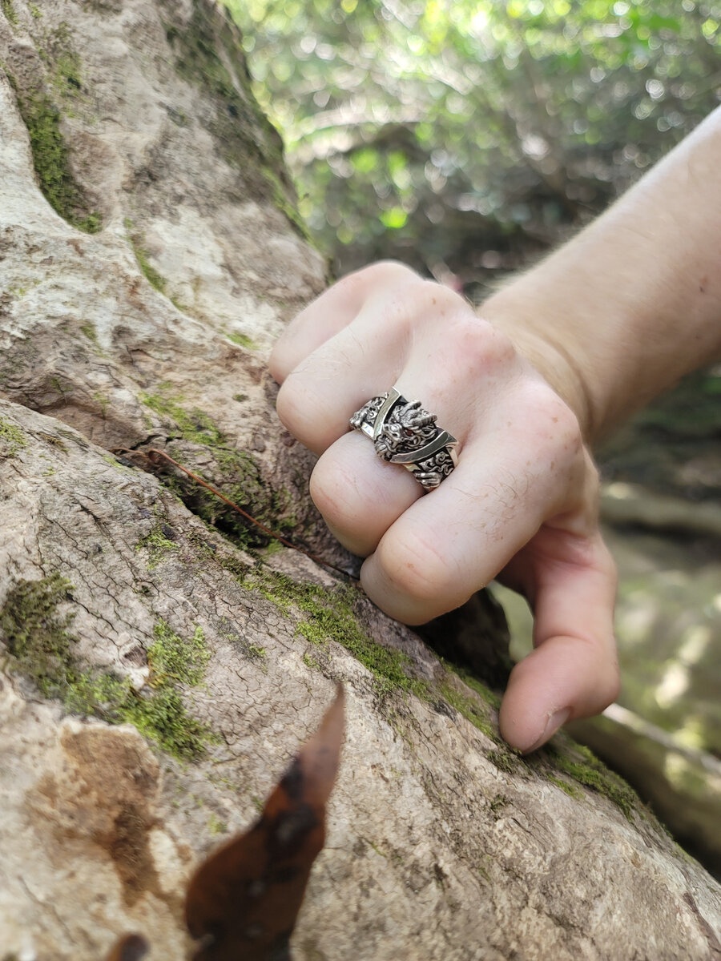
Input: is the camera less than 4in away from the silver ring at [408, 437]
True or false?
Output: False.
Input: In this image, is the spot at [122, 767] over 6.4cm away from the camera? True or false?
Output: True.
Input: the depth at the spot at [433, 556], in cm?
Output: 15.4cm, roughly.
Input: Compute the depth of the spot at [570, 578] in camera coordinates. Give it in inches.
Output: 7.8in or so.
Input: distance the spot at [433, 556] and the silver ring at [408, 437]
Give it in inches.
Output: My estimate is 0.9in.
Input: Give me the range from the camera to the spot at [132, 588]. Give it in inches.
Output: Its depth is about 5.7in.
